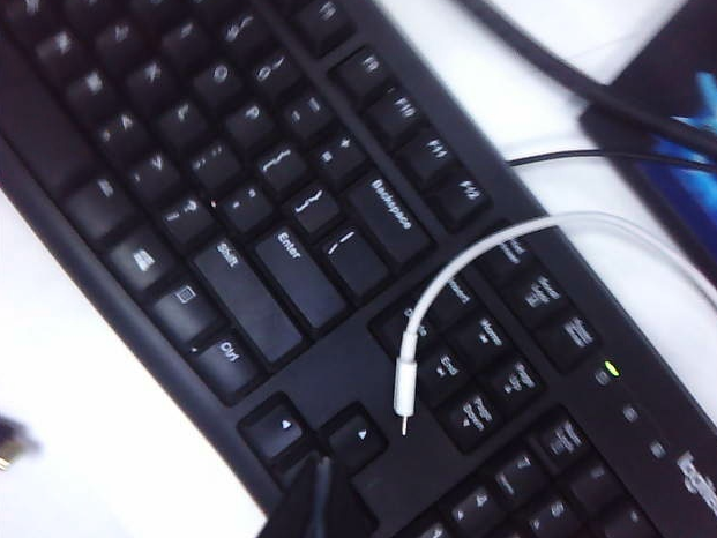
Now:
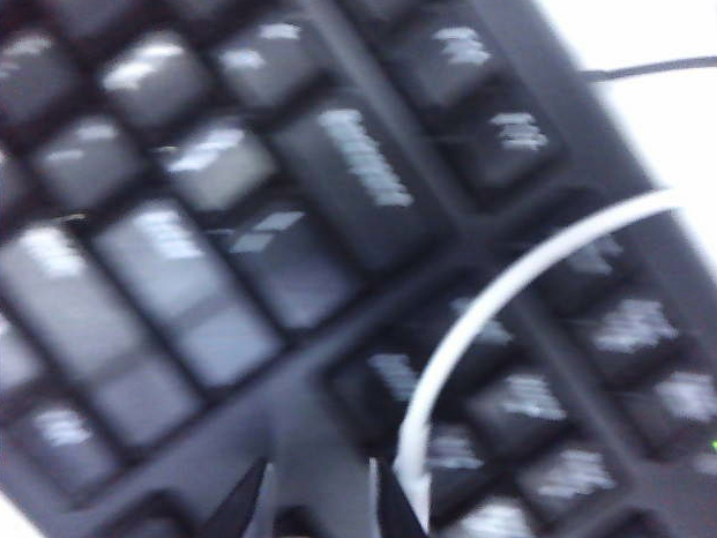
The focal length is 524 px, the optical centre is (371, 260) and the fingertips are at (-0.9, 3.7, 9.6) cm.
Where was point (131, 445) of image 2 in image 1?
[265, 365]
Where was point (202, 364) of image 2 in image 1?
[306, 316]
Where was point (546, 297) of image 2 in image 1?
[486, 277]
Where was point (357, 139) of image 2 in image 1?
[381, 194]
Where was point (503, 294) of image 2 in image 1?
[460, 264]
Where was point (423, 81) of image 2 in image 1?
[415, 167]
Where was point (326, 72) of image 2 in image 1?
[365, 162]
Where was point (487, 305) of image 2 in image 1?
[451, 269]
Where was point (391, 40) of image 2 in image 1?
[398, 148]
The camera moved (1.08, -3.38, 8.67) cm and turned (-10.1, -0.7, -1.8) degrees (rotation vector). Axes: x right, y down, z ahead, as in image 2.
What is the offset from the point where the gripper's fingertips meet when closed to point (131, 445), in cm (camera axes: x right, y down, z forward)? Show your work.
Same point in image 1: (265, 365)
Lens distortion: small
With the camera's turn undone = (265, 365) rotated by (10.1, 0.7, 1.8) degrees = (272, 268)
Shift in y = 268 - 445 = -177 px
Pixels from centre = 268 - 260 = 8 px
Depth = (focal length × move down - pixels from centre × move ahead) / shift = (524 × (-3.38) - 8 × 8.67) / (-177) = (-1771.12 - 69.36) / (-177) = -1840.48 / (-177) = 10.4 cm
Right of the camera = (x - centre x) × depth / focal length = (131 - 371) × 10.4 / 524 = -4.8 cm
Down from the camera = (y - centre y) × depth / focal length = (445 - 260) × 10.4 / 524 = 3.7 cm
From the fingertips = (right, down, depth) - fingertips = (-4.8, 3.7, 10.4) - (-0.9, 3.7, 9.6) = (-3.9, 0.0, 0.8) cm
If I closed now, would that point be between the fingertips? maybe
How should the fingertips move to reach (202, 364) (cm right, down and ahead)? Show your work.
Same point in image 1: (306, 316)
Lens distortion: small
With the camera's turn undone = (306, 316) rotated by (10.1, 0.7, 1.8) degrees = (312, 221)
Shift in y = 221 - 364 = -143 px
Pixels from centre = 221 - 260 = -39 px
Depth = (focal length × move down - pixels from centre × move ahead) / shift = (524 × (-3.38) - (-39) × 8.67) / (-143) = (-1771.12 - (-338.13)) / (-143) = -1432.99 / (-143) = 10.0 cm
Right of the camera = (x - centre x) × depth / focal length = (202 - 371) × 10.0 / 524 = -3.2 cm
Down from the camera = (y - centre y) × depth / focal length = (364 - 260) × 10.0 / 524 = 2.0 cm
From the fingertips = (right, down, depth) - fingertips = (-3.2, 2.0, 10.0) - (-0.9, 3.7, 9.6) = (-2.3, -1.7, 0.4) cm
If I closed now, would that point be between the fingertips? maybe
